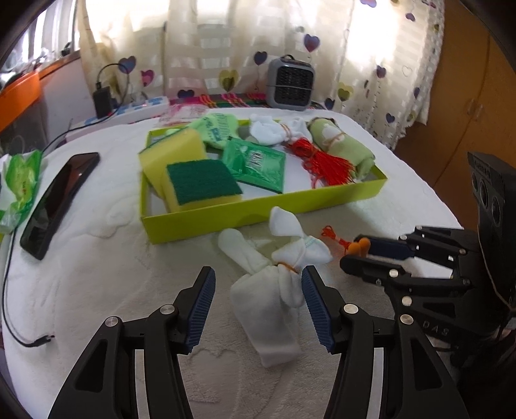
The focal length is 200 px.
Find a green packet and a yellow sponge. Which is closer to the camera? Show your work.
Green packet: pixel (255, 165), depth ≈ 21.3 cm
Yellow sponge: pixel (183, 146), depth ≈ 15.7 cm
Comparison: 15.7 < 21.3
Answer: yellow sponge
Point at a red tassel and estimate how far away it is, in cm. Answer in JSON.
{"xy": [334, 169], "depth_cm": 22.1}
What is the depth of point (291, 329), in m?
0.119
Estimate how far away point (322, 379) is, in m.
0.100
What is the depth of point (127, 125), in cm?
28.7
